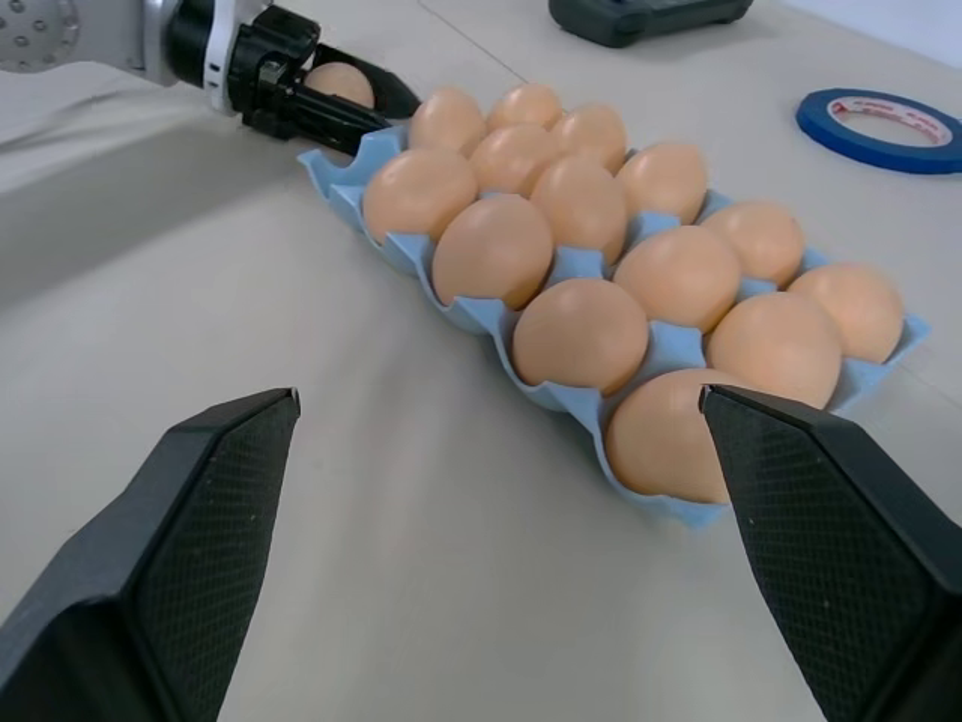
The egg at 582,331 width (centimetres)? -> 4.3
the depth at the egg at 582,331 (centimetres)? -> 18.6
